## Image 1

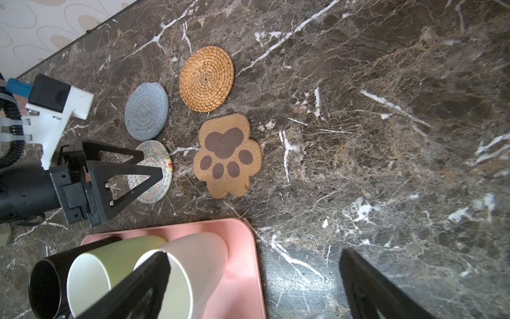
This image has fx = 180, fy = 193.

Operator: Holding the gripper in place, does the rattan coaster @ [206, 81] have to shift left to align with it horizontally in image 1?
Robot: no
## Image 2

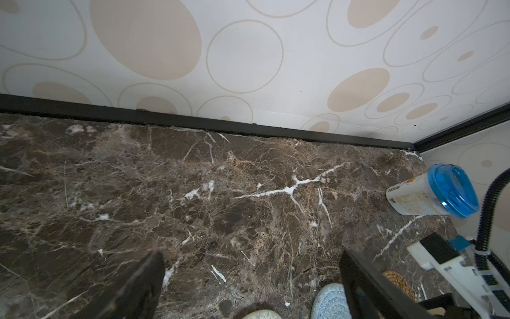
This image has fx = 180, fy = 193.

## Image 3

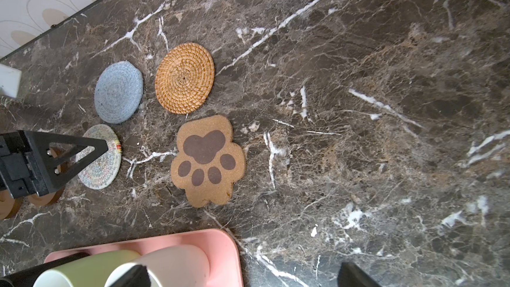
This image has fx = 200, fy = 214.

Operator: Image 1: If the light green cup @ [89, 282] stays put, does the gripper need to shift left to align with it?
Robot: yes
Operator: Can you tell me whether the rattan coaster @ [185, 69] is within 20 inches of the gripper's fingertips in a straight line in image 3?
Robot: yes
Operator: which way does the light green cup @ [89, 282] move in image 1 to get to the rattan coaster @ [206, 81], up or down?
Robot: up
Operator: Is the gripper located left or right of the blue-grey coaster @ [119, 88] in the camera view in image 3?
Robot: right
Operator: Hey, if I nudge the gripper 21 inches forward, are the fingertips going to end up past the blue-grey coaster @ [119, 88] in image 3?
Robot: yes
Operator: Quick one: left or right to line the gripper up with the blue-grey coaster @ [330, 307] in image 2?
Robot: right
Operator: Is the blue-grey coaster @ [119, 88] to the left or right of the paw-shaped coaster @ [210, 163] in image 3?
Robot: left
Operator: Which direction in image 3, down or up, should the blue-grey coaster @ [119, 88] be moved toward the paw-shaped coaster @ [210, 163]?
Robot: down
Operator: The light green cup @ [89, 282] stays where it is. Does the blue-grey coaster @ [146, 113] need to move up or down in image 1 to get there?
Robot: down
